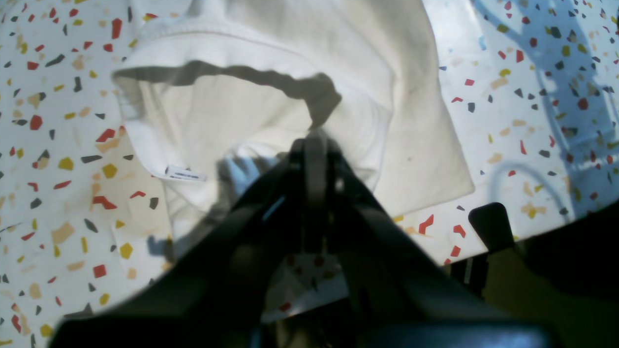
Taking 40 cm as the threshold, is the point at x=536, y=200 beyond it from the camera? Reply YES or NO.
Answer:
NO
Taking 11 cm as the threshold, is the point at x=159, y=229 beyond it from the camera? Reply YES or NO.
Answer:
YES
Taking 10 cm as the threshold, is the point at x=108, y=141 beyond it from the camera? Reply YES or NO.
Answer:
YES
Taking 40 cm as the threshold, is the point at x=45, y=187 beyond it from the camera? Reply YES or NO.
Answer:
NO
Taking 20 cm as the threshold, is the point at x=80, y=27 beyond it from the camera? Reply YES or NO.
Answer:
YES
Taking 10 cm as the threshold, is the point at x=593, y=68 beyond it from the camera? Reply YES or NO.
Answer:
YES
